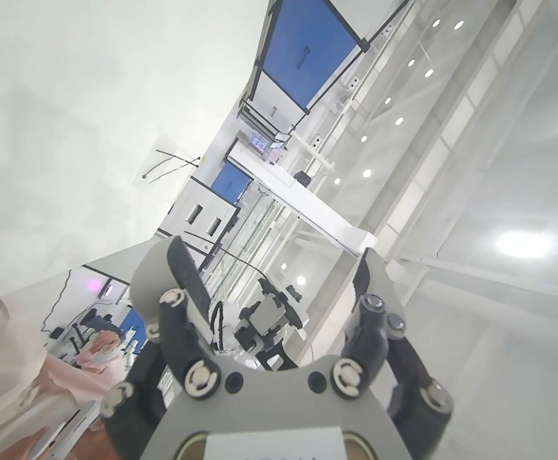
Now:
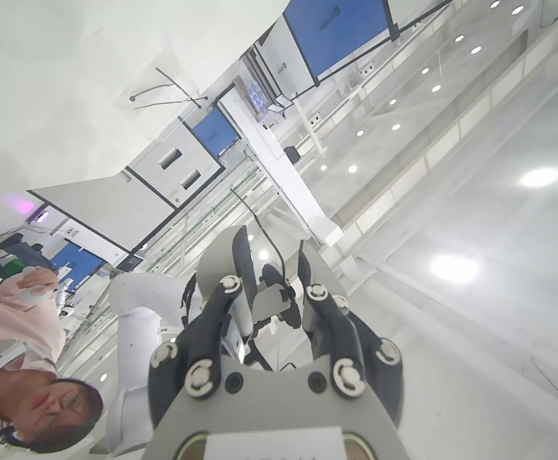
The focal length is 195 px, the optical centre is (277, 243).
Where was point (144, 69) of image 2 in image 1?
[148, 153]
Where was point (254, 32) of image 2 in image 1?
[230, 96]
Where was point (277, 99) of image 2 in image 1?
[276, 137]
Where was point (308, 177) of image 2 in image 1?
[325, 194]
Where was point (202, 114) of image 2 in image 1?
[217, 170]
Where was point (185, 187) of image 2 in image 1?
[210, 234]
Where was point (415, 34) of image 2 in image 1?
[389, 37]
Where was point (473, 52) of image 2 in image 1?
[456, 28]
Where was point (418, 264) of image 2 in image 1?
[476, 250]
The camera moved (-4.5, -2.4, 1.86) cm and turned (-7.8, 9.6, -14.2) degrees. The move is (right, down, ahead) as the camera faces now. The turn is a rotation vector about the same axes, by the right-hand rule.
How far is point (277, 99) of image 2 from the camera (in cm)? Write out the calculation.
In image 1: (276, 137)
Lens distortion: small
Corrected for the turn = (276, 137) rotated by (7.8, -9.6, 14.2) degrees = (274, 99)
Disparity in x = 274 - 277 = -3 px, too small to triangulate
Estimated depth ≈ 307.3 cm
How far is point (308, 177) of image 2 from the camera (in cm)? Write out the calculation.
In image 1: (325, 194)
Lens distortion: small
Corrected for the turn = (325, 194) rotated by (7.8, -9.6, 14.2) degrees = (307, 177)
Disparity in x = 307 - 308 = -1 px, too small to triangulate
Estimated depth ≈ 672.8 cm
